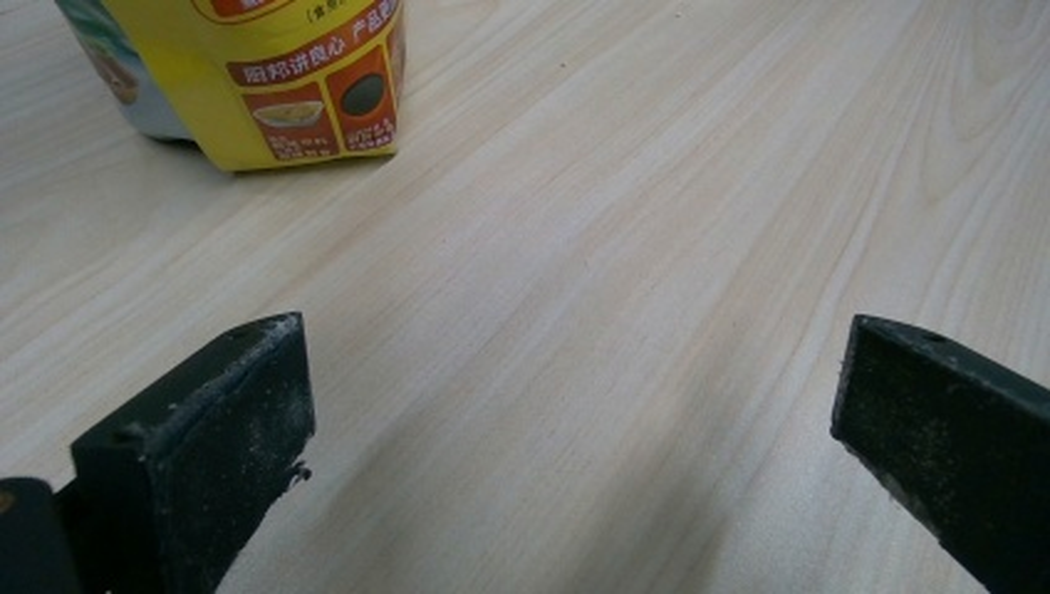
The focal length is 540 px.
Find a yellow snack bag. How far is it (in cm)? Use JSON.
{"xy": [276, 70], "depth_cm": 11.2}
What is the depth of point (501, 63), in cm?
18.9
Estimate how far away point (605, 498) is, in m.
0.113
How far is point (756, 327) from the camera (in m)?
0.139
